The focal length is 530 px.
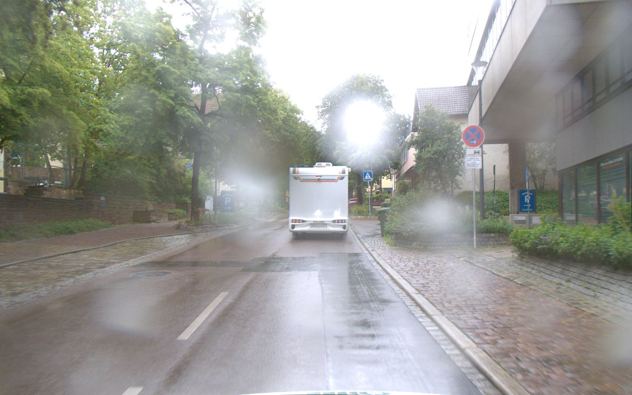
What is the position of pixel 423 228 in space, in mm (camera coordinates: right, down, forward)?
(2995, 960, 15531)

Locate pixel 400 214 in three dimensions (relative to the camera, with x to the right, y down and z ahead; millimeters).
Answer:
(2843, 695, 19065)

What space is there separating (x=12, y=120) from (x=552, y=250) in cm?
1545

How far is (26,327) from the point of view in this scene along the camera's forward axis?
21.3ft

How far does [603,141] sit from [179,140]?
1925 centimetres

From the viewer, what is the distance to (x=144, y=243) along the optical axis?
19.3m

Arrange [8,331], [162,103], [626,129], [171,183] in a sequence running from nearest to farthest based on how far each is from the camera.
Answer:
[8,331] → [626,129] → [162,103] → [171,183]

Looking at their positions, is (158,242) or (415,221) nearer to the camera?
(415,221)

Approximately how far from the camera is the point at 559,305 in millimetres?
7219

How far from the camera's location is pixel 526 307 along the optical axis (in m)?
7.17

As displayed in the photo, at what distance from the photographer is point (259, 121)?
28804 mm

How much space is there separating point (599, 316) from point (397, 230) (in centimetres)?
974

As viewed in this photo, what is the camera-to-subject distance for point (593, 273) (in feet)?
26.6

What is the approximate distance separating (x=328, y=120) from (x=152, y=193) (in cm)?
1777

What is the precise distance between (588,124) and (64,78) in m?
17.4

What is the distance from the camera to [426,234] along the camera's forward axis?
609 inches

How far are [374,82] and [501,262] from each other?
116 feet

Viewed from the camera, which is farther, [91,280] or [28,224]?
[28,224]

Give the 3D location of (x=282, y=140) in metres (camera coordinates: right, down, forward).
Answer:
(-3.75, -4.97, 51.31)

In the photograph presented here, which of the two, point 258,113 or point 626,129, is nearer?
point 626,129

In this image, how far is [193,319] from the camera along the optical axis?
271 inches

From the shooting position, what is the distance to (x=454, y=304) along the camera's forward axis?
24.5 feet

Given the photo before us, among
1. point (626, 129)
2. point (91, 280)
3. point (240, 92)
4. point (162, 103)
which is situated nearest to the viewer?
point (91, 280)
